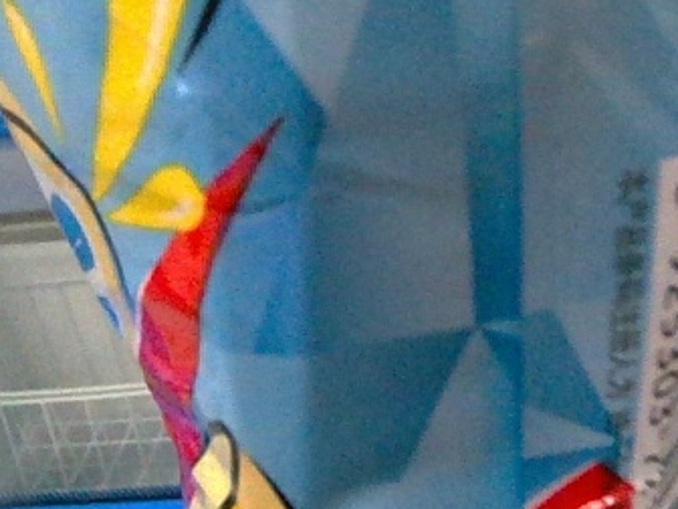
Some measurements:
Quick one: depth of pixel (148, 223)?
[A] 2.3 in
[B] 5.1 in
-> A
Find the depth of the drink at (438, 269).
[A] 1.0 in
[B] 2.3 in
[C] 1.5 in
-> B
How far does pixel (668, 495) lie from the point of view of this shot?
[A] 2.4 in
[B] 0.8 in
[C] 1.4 in
-> A
How far is pixel (190, 65) to pixel (344, 465)?
[A] 2.5 in
[B] 5.0 in
[C] 1.2 in
-> C
Tell me the distance from the viewpoint to pixel (517, 344).
[A] 1.4 in
[B] 2.3 in
-> B
